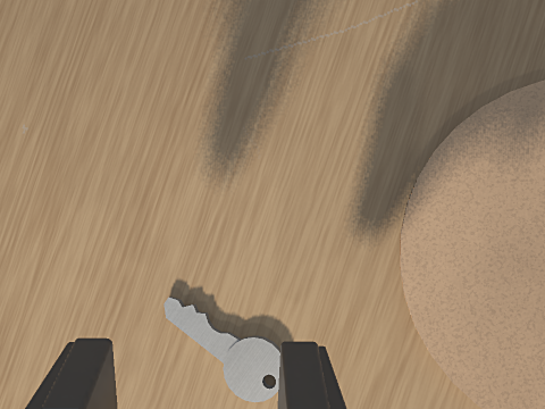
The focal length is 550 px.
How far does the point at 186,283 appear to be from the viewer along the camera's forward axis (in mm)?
169

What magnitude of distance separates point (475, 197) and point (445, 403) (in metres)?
0.058

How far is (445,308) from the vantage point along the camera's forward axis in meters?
0.153

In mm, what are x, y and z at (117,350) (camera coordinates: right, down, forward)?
(-48, 45, 171)

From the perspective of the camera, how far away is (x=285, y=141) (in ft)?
0.551

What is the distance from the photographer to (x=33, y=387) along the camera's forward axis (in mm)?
174

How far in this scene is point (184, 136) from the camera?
17.3 cm

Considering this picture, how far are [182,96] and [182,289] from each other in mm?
60

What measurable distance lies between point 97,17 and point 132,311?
9.7 cm

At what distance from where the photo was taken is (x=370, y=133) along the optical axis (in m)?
0.164

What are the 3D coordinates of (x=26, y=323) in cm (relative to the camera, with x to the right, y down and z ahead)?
(-7.9, 3.8, 17.7)

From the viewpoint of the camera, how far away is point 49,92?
182mm

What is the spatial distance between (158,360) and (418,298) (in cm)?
8.0

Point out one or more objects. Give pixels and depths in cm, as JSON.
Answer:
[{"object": "key", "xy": [232, 351], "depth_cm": 16.1}, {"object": "coaster", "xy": [521, 249], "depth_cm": 15.1}]

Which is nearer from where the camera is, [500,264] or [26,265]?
[500,264]

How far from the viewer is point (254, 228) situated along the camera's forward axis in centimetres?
16.7
